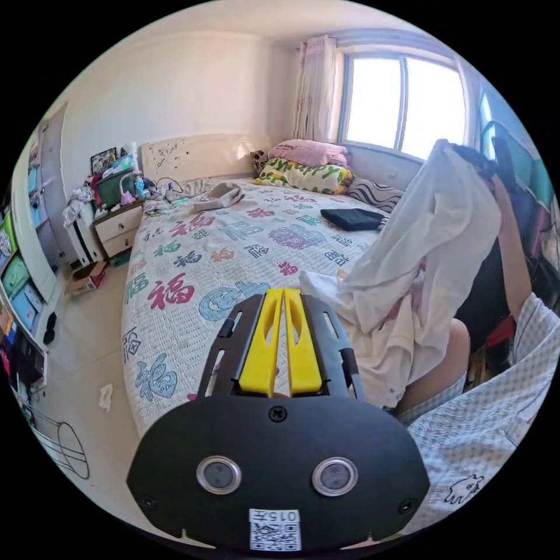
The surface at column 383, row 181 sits 1306 mm from the camera.
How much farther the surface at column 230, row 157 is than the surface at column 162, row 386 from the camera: 1528 mm.
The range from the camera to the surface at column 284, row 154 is 1480 mm.
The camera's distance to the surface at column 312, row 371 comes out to 66 mm.
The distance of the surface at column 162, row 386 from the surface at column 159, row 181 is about 1845 mm.
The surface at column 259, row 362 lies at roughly 69 mm from the camera.
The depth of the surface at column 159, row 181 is 1151 mm.
